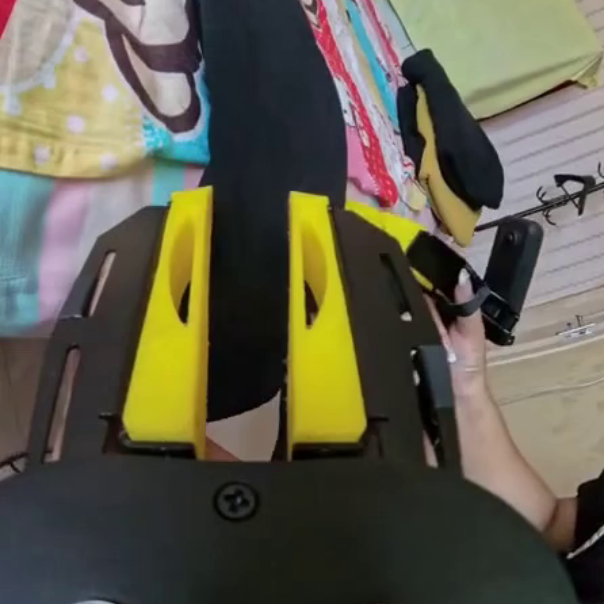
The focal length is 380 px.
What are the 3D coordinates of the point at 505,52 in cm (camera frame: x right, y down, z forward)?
(133.7, -144.3, 185.2)

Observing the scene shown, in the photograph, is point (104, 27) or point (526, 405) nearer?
point (104, 27)

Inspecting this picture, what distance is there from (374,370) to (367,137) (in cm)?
47.8

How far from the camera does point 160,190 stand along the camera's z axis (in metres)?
0.18

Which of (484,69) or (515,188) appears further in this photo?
(515,188)

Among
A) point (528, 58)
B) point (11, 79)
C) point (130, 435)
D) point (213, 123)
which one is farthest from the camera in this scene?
point (528, 58)

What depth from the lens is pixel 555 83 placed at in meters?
1.90

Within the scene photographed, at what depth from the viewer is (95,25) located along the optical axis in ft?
0.43

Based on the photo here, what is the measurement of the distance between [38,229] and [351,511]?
15.4 centimetres

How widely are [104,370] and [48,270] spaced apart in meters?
0.11

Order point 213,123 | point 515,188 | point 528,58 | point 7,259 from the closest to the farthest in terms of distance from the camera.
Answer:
point 7,259 → point 213,123 → point 528,58 → point 515,188

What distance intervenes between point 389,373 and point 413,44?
8.469ft

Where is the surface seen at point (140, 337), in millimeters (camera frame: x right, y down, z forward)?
(-34, 9, 77)

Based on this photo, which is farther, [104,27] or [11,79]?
[104,27]

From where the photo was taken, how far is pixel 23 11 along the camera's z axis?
0.10 meters

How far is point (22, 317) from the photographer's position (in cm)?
14.5

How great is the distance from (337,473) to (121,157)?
154 mm

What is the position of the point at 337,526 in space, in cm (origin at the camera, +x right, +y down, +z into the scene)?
(0.6, 3.4, 5.4)

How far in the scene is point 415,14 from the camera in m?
1.94

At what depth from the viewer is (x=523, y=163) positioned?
2367 millimetres

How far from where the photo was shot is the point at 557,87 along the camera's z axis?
2094 mm

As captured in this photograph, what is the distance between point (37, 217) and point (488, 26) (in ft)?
8.90

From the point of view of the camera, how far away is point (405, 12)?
1956 millimetres
